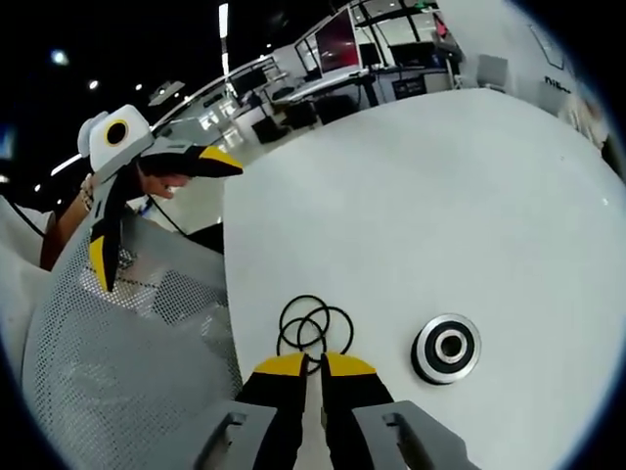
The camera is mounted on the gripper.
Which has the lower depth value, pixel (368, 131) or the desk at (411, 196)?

The desk at (411, 196), I think.

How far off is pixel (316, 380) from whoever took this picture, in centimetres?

Roughly 12.1 centimetres.

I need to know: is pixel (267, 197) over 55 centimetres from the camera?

No.

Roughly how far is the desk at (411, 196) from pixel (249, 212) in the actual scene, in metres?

Around 0.220 metres, point to point.

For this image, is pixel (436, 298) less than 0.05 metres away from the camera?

No.

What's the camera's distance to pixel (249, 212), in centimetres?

Pixel (249, 212) sits about 29.2 centimetres away.

